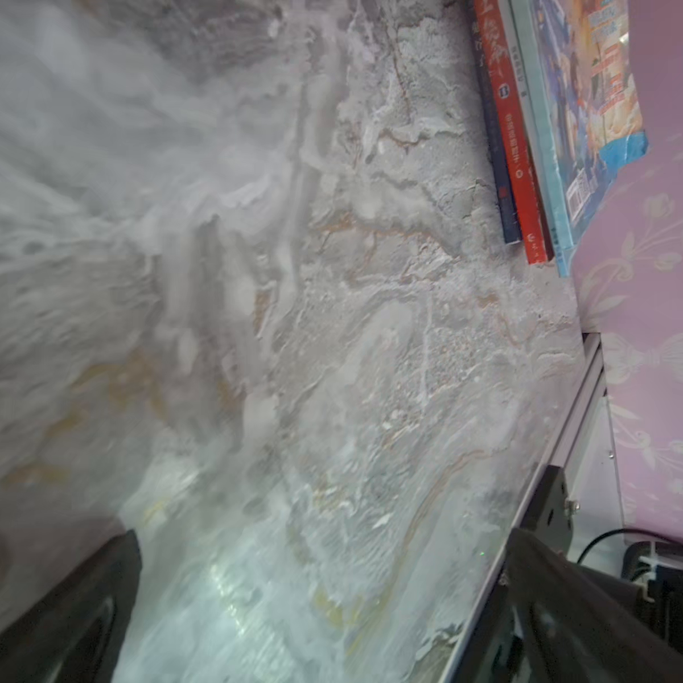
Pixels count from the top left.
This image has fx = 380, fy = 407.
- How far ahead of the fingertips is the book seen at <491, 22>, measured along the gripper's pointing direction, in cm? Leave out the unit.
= 20.5
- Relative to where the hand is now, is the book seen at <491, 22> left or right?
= right
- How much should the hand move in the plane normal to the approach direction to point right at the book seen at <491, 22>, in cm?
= right: 9.6, then up: 13.8
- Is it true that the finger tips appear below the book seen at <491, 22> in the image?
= yes
